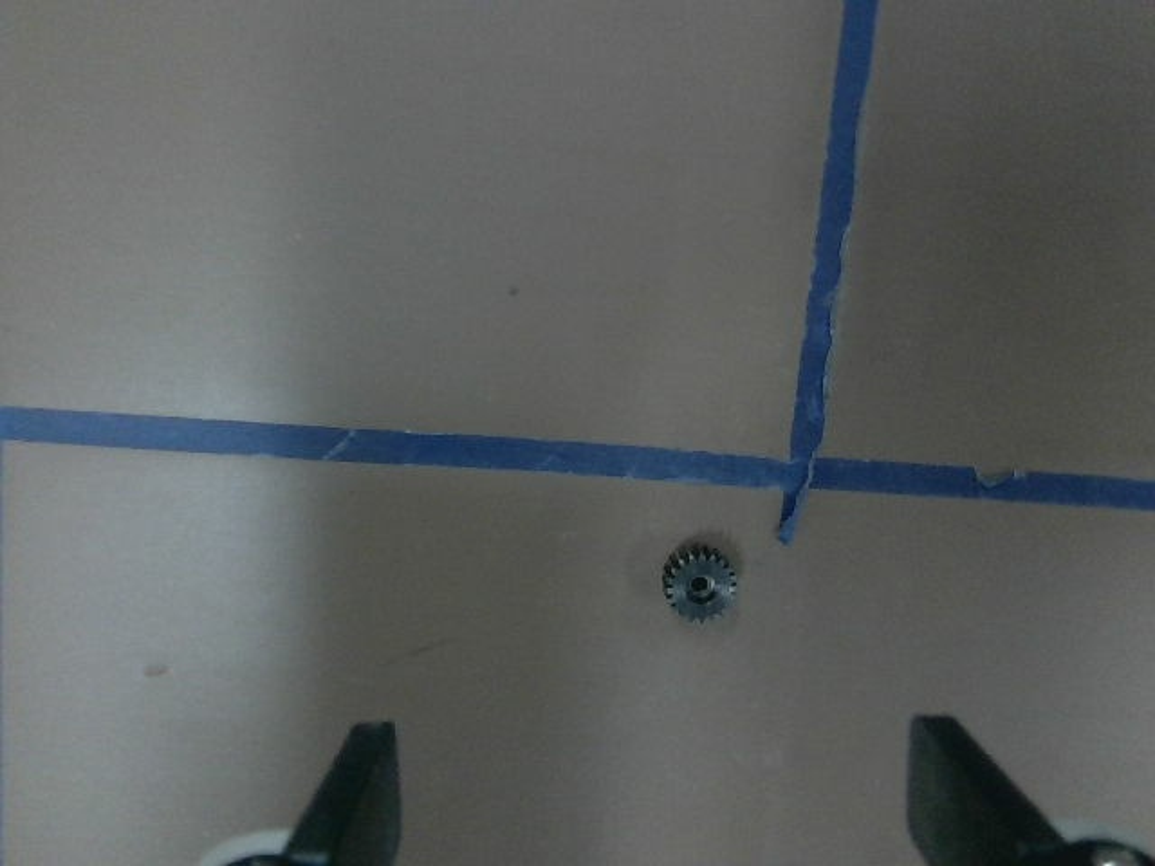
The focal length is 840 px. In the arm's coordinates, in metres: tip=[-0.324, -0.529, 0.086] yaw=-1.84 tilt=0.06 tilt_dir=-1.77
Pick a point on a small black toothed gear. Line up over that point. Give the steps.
Small black toothed gear: pixel (699, 581)
Spot straight below the gripper: (604, 587)
Offset right in the picture ≈ 0.029 m
Offset up in the picture ≈ 0.002 m
Picture right, in the arm's axes = (cos(yaw), sin(yaw)) = (cos(-1.84), sin(-1.84)) = (-0.266, -0.964)
Picture up, in the arm's axes = (-sin(yaw), cos(yaw)) = (0.964, -0.266)
Move = offset right × picture right + offset up × picture up = 0.029 × (-0.266, -0.964) + 0.002 × (0.964, -0.266) = (-0.006, -0.028) m
New position = tip + move = (-0.324, -0.529) + (-0.006, -0.028) = (-0.330, -0.557) m
Distance to move = √((-0.006)² + (-0.028)²) = 0.029 m
Lined up before moving (within 0.02 m)? 0.029 ≥ 0.02, so no
